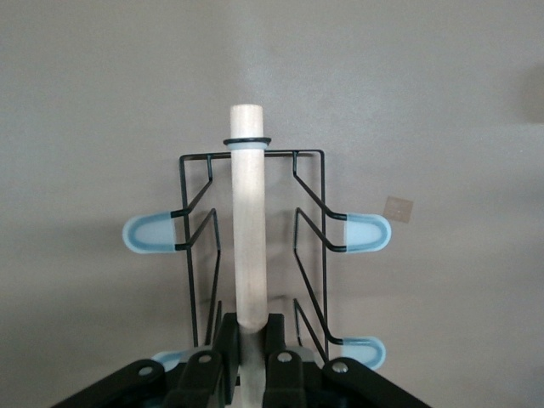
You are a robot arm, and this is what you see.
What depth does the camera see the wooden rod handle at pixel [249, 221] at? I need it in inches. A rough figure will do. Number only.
5

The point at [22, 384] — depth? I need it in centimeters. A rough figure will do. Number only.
32

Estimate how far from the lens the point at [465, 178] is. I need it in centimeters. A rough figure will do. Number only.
35

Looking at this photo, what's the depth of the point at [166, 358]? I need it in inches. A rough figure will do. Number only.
12

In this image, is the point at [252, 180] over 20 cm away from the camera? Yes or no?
No.

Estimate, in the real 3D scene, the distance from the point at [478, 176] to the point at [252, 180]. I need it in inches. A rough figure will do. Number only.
12

